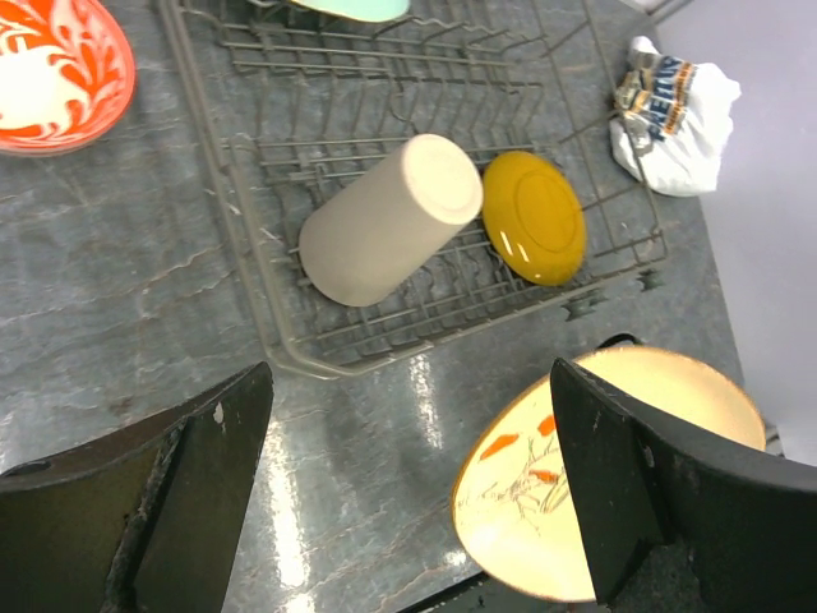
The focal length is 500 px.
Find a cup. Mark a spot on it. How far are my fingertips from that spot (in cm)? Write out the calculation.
Where the fingertips would meet: at (410, 371), depth ≈ 14.9 cm
Cup: at (378, 230), depth ≈ 31.3 cm
Ahead = object depth − fingertip depth = 31.3 − 14.9 = 16.4 cm
Right of the fingertips ≈ -2.2 cm
Down from the fingertips ≈ -6.7 cm
Straight-line distance = √(ahead² + right² + down²) = √(16.4² + (-2.2)² + (-6.7)²) = 17.9 cm
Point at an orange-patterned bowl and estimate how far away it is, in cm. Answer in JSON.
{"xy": [67, 56], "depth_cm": 30.8}
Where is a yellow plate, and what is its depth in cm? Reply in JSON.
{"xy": [531, 210], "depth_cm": 51.0}
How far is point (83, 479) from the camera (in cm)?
6.6
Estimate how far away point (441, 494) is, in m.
0.420
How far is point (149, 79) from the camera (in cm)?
35.5
